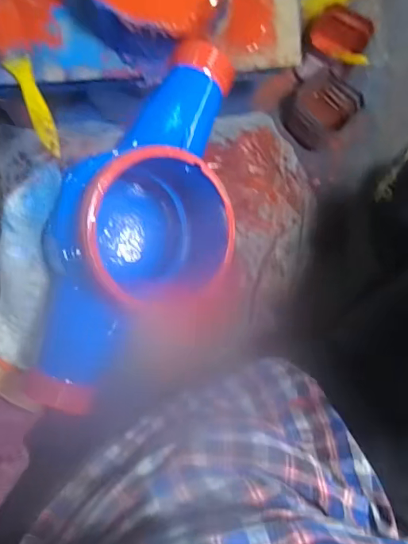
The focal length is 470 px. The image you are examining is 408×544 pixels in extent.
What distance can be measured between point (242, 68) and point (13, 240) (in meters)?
0.386

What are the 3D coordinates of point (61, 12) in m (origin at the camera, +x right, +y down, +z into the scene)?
(-0.157, -0.286, 0.517)

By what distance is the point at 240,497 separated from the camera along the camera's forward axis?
1.067 ft

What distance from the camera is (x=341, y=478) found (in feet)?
1.237

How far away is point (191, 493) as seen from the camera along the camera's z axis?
320 mm

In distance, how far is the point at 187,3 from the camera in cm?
49.5

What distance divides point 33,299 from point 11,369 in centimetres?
5.4

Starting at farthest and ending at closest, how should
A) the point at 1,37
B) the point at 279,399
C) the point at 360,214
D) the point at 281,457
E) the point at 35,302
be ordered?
the point at 360,214
the point at 1,37
the point at 279,399
the point at 281,457
the point at 35,302

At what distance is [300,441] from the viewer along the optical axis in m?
0.415

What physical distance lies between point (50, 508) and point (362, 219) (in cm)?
63.1

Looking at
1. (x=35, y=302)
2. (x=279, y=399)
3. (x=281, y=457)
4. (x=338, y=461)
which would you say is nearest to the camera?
(x=35, y=302)

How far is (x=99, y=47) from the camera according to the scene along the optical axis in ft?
1.748

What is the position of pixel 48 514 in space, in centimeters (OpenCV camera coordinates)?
(-11.9, 18.4, 34.9)

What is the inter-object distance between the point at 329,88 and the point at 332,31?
0.104 meters

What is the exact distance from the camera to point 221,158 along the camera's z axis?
0.755 metres

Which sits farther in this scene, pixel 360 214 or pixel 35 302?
pixel 360 214

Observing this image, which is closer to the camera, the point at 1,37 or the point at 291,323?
the point at 1,37

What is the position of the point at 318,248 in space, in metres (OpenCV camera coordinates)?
(0.170, -0.034, 0.701)

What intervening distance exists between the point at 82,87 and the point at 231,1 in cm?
19.5

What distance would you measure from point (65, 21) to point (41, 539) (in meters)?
0.511

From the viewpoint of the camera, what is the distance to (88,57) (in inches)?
21.00

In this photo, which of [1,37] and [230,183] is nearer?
[1,37]

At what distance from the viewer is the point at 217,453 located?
34.7 cm
